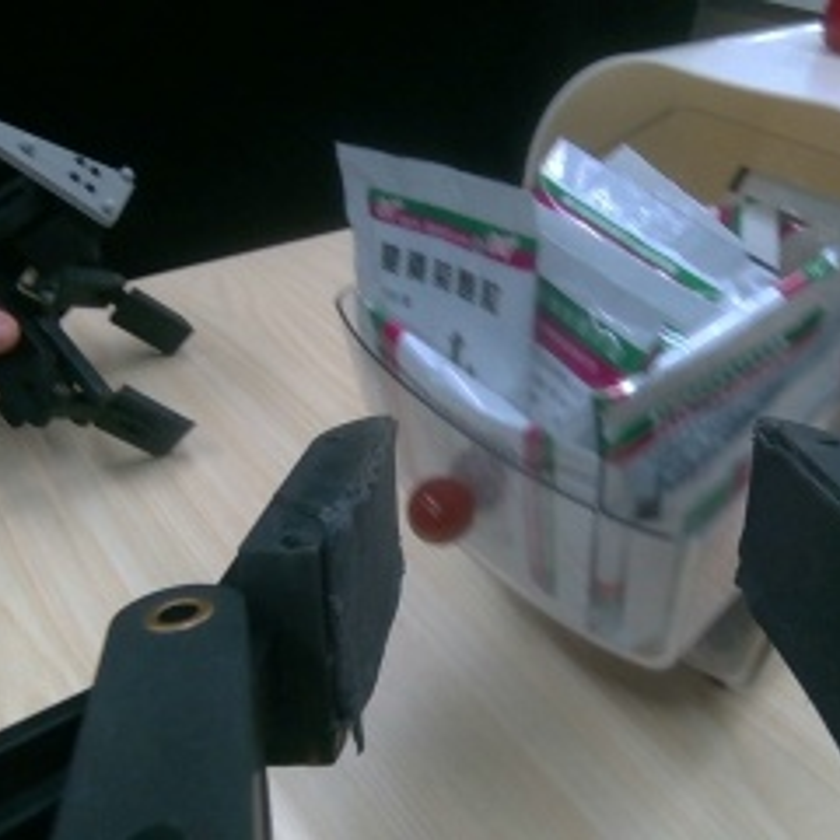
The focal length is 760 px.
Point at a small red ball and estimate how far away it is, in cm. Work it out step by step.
Position in the image: (439, 509)
Edge pixels: (441, 477), (441, 540)
Size in the image = 540 − 477 = 63 px
Physical size ≈ 1.5 cm
Depth = focal length × physical size / size in the image = 760 × 1.5 / 63 = 18.1 cm
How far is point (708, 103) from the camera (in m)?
0.259
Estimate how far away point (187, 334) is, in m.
0.439
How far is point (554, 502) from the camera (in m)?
0.164
